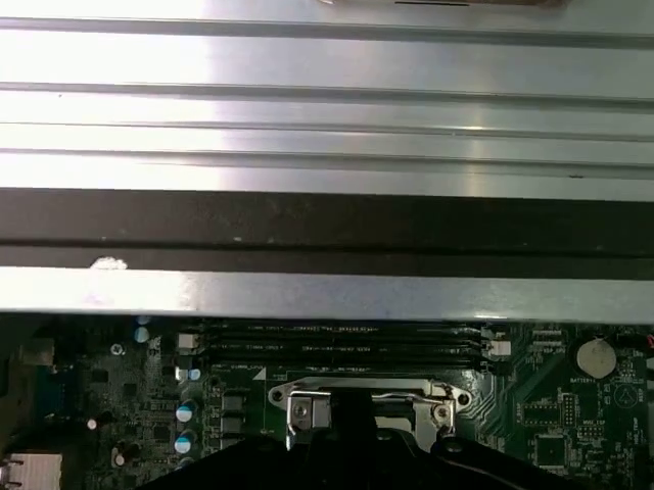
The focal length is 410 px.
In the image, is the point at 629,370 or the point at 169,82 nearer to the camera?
the point at 629,370

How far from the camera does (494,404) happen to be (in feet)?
0.672

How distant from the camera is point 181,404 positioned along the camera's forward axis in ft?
0.665

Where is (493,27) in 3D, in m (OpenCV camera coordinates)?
(0.100, -0.133, 0.239)

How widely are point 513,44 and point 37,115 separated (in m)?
0.286

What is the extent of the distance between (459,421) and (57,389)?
0.201 m

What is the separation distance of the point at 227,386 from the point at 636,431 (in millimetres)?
210

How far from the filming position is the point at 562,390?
0.206m

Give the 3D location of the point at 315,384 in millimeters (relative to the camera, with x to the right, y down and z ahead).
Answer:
(-5, 68, 204)

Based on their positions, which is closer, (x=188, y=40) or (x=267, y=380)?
(x=267, y=380)

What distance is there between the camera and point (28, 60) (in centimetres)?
23.7

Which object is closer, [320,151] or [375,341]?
[375,341]

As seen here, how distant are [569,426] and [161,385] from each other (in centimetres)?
20.8

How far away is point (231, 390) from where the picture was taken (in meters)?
0.203

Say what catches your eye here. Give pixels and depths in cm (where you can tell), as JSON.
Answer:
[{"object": "dark case wall", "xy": [327, 230]}, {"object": "ribbed aluminium table", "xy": [327, 113], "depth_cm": 23.7}]

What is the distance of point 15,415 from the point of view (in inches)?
7.09

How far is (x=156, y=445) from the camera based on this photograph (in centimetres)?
20.2

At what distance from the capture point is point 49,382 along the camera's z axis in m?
0.196
